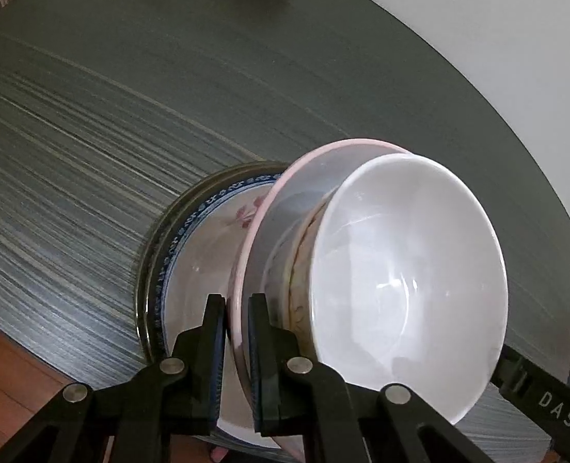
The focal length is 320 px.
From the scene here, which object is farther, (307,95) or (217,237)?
(307,95)

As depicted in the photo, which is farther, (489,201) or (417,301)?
(489,201)

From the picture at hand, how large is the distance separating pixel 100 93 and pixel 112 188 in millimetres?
84

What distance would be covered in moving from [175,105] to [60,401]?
0.225 meters

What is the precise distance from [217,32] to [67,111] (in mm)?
163

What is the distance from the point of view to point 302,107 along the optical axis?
277 millimetres

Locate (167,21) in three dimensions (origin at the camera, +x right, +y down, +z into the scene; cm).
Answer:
(-10.7, -20.3, 24.4)

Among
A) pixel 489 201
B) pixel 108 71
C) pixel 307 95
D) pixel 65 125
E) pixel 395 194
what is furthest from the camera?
pixel 489 201

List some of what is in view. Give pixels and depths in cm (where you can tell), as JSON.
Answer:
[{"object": "pink plate", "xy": [268, 223]}, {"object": "blue-rimmed plate", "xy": [186, 228], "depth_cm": 17.9}]

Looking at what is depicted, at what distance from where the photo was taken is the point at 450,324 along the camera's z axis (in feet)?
0.486

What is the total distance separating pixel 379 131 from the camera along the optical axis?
1.022 ft

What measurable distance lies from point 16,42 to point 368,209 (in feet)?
1.077

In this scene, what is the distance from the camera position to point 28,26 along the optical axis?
0.183 m

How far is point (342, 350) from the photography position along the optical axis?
0.139 metres

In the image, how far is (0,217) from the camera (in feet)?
0.506

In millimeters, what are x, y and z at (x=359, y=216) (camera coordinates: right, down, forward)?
(35, -7, 146)

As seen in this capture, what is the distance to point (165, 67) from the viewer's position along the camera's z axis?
232 mm

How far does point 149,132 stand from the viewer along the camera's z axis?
0.214 m
